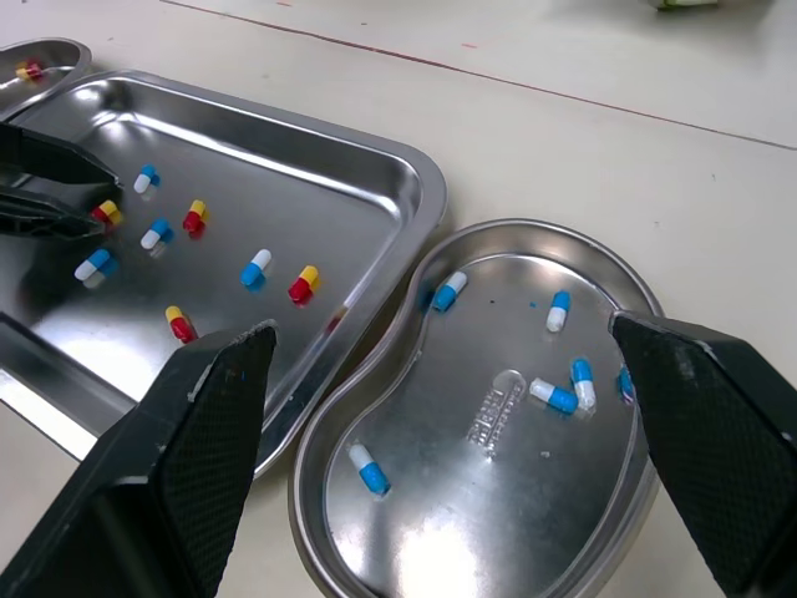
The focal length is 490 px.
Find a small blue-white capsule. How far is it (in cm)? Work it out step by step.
Position in the image: (446, 295)
Endpoints: (436, 309), (464, 274)
Size in the image = sqrt((464 - 436)^2 + (309 - 274)^2) = 45 px
Real size: about 2.2 cm
Distance = focal length * real size / size in the image = 490 * 2.2 / 45 = 24.0 cm
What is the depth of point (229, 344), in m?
0.081
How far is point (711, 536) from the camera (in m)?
0.071
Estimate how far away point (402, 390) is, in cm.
20.5
